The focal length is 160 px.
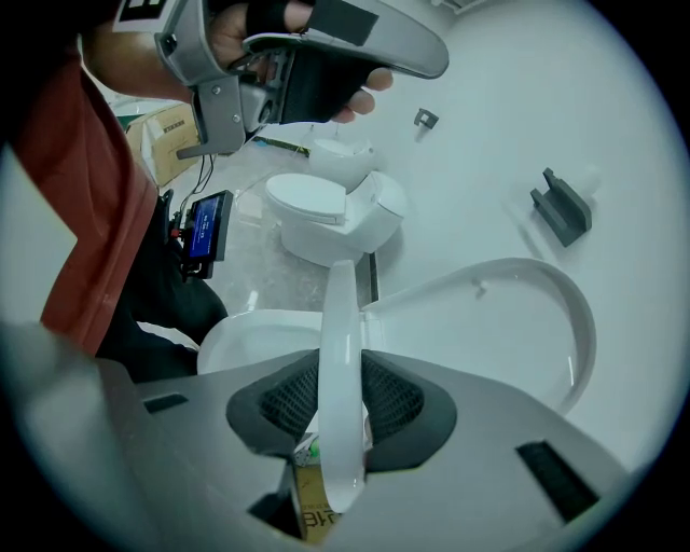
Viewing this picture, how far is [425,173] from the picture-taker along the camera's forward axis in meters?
0.814

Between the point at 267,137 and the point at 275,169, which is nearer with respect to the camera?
the point at 275,169

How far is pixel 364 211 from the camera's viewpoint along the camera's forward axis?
734mm

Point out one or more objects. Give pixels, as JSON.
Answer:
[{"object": "lid", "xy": [507, 325]}, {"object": "toilet seat", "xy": [340, 357]}]

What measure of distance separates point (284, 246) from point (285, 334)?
703 millimetres

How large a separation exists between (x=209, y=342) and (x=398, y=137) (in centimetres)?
189.9

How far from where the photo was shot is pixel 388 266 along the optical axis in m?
1.022

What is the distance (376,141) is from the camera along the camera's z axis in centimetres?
153.6

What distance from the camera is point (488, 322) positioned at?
0.241 metres

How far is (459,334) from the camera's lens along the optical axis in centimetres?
28.5

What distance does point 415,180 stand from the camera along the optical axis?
89.5 centimetres

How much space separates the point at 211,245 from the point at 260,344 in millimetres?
427

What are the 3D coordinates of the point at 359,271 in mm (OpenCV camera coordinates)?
(112, -6, 1228)

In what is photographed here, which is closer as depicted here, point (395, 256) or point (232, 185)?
point (395, 256)

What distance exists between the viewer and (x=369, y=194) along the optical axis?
30.87 inches

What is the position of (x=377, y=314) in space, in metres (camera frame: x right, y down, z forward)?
(0.106, 0.136, 0.503)

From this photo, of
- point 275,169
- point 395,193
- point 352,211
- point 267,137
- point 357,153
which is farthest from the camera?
point 267,137

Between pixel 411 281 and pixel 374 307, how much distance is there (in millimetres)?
378
